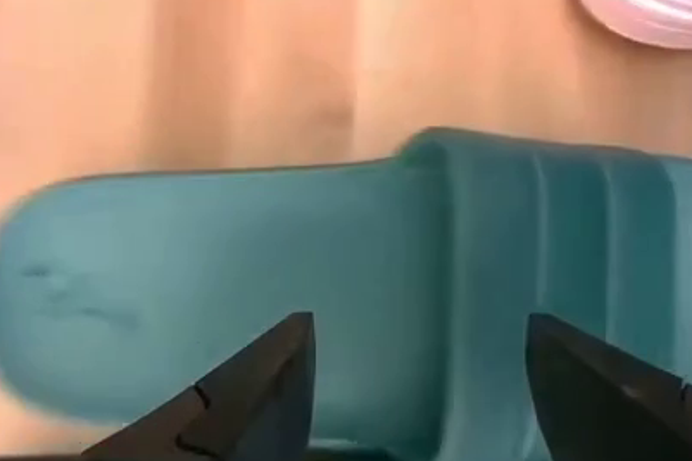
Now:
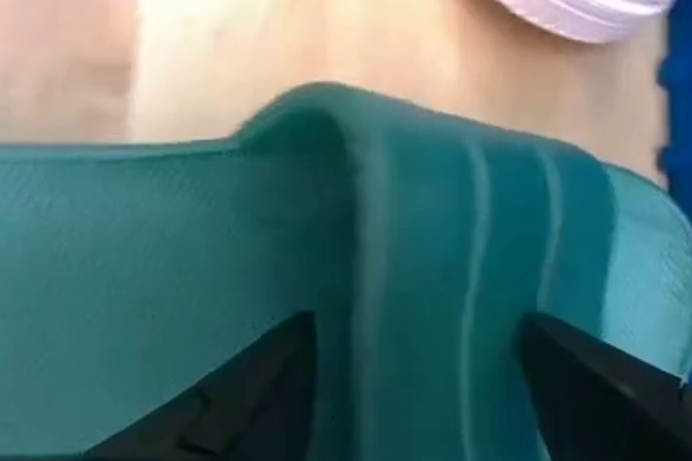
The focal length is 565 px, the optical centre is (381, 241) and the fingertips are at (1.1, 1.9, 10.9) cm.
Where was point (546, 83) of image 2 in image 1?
[661, 84]
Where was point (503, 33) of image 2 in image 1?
[620, 51]
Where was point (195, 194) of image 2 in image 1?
[371, 196]
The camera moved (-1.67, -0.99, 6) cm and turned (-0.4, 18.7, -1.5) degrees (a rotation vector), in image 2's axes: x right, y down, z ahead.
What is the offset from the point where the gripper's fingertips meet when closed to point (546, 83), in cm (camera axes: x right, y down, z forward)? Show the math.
Match in image 1: (661, 84)
Lens distortion: small
With the camera's turn undone = (661, 84) rotated by (0.4, -18.7, 1.5) degrees = (461, 100)
Parallax in x = 461 − 546 = -85 px
Pixels from centre = 461 − 381 = 80 px
Depth = (focal length × move right − pixels from centre × move ahead) ÷ parallax = (565 × (-1.67) − 80 × 6) ÷ (-85) = (-943.55 − 480) ÷ (-85) = -1423.55 ÷ (-85) = 16.7 cm
Right of the camera = (x − centre x) × depth ÷ focal length = (546 − 381) × 16.7 ÷ 565 = 4.9 cm
Down from the camera = (y − centre y) × depth ÷ focal length = (83 − 241) × 16.7 ÷ 565 = -4.7 cm
From the fingertips = (right, down, depth) − fingertips = (4.9, -4.7, 16.7) − (1.1, 1.9, 10.9) = (3.8, -6.6, 5.8) cm
If I closed now, would that point be between the fingertips? no
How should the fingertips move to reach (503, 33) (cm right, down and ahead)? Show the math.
Match in image 1: (620, 51)
Lens distortion: small
With the camera's turn undone = (620, 51) rotated by (0.4, -18.7, 1.5) degrees = (428, 65)
Parallax in x = 428 − 503 = -75 px
Pixels from centre = 428 − 381 = 47 px
Depth = (focal length × move right − pixels from centre × move ahead) ÷ parallax = (565 × (-1.67) − 47 × 6) ÷ (-75) = (-943.55 − 282) ÷ (-75) = -1225.55 ÷ (-75) = 16.3 cm
Right of the camera = (x − centre x) × depth ÷ focal length = (503 − 381) × 16.3 ÷ 565 = 3.5 cm
Down from the camera = (y − centre y) × depth ÷ focal length = (33 − 241) × 16.3 ÷ 565 = -6.0 cm
From the fingertips = (right, down, depth) − fingertips = (3.5, -6.0, 16.3) − (1.1, 1.9, 10.9) = (2.4, -7.9, 5.4) cm
If I closed now, would that point be between the fingertips? no
